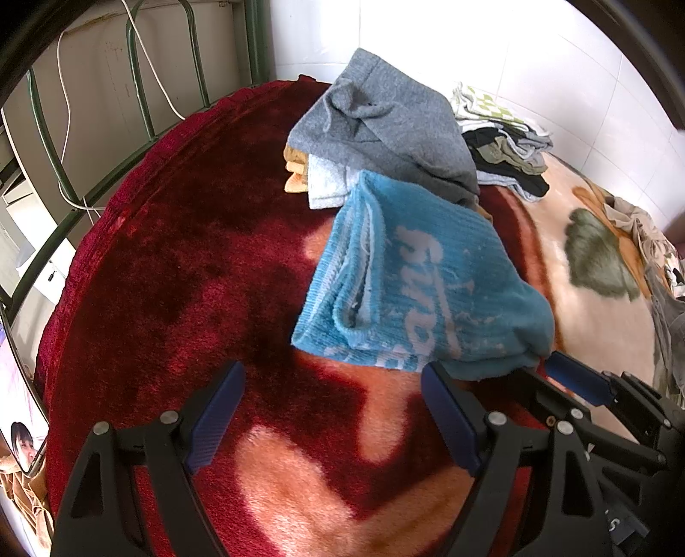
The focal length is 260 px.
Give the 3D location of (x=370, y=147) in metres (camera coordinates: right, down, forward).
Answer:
(0.024, -0.093, 0.149)

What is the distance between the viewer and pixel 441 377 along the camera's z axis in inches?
3.80

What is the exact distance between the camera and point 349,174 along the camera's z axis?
0.15 meters

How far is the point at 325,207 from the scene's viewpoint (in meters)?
0.19

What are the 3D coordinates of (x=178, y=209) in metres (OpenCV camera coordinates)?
(-0.117, -0.063, 0.169)

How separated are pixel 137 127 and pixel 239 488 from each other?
1.353ft

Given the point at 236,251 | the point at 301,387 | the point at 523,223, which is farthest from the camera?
the point at 523,223

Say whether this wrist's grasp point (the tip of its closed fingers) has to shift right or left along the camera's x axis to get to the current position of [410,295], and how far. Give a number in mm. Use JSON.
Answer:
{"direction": "right", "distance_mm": 41}

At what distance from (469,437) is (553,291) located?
171 millimetres

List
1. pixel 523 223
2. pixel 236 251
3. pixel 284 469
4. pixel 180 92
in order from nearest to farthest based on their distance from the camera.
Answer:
pixel 284 469 → pixel 236 251 → pixel 523 223 → pixel 180 92

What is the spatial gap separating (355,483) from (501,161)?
337 millimetres

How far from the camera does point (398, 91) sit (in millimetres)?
148

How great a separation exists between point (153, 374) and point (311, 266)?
0.373 ft

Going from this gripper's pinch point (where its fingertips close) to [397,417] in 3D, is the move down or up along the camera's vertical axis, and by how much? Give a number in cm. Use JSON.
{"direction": "down", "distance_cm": 3.1}

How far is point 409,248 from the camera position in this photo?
0.462 feet

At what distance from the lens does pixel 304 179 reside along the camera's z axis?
192mm

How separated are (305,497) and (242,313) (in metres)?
0.10

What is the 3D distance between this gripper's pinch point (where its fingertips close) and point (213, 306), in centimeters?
7.2

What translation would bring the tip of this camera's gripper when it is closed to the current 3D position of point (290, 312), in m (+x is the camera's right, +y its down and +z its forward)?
(-0.023, -0.023, 0.016)

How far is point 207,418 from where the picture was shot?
7.3cm

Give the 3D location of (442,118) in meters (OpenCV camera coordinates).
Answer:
(0.085, -0.134, 0.157)

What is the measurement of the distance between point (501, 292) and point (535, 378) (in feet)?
0.18

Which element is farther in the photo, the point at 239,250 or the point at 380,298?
the point at 239,250

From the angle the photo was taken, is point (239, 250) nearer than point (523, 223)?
Yes

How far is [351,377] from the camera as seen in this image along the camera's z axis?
5.21 inches

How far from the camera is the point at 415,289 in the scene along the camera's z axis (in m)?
0.13

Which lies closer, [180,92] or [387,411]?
[387,411]
